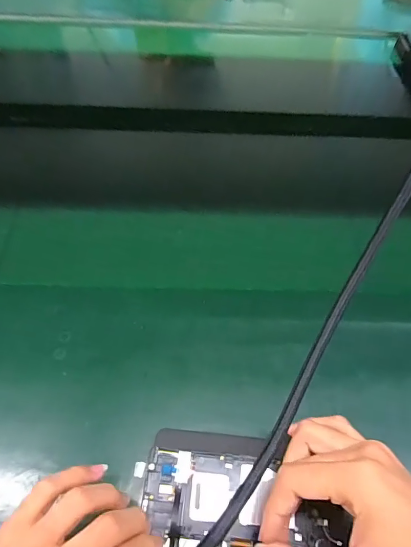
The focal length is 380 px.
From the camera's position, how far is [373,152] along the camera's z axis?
64.7cm

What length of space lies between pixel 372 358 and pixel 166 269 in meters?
0.244

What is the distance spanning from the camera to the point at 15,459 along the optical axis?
0.321m

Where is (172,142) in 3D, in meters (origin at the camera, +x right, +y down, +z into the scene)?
(-0.060, -0.238, 0.702)

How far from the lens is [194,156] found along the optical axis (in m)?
0.718

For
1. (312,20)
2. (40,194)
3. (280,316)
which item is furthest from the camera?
(312,20)

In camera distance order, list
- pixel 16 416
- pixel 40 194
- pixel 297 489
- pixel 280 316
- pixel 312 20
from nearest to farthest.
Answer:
pixel 297 489, pixel 16 416, pixel 280 316, pixel 40 194, pixel 312 20

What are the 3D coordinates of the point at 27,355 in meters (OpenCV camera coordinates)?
(-0.176, 0.081, 0.369)

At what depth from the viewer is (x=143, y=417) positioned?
348 mm

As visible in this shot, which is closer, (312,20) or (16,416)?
(16,416)

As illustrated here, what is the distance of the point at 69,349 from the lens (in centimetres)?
37.7

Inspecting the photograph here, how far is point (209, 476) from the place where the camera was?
0.986 feet

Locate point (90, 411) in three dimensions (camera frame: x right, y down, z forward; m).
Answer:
(-0.108, 0.129, 0.349)

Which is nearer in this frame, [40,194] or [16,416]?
[16,416]

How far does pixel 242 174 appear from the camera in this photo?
0.733 metres

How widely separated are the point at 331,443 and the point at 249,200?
0.554 m

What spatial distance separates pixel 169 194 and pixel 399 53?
0.517 m

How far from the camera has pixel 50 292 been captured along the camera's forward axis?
41.2 centimetres

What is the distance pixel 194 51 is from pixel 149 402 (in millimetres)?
931

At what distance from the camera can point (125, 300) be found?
1.366 feet

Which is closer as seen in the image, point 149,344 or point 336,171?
point 149,344

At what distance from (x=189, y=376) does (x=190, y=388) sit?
0.040ft

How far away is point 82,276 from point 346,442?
31.5 cm
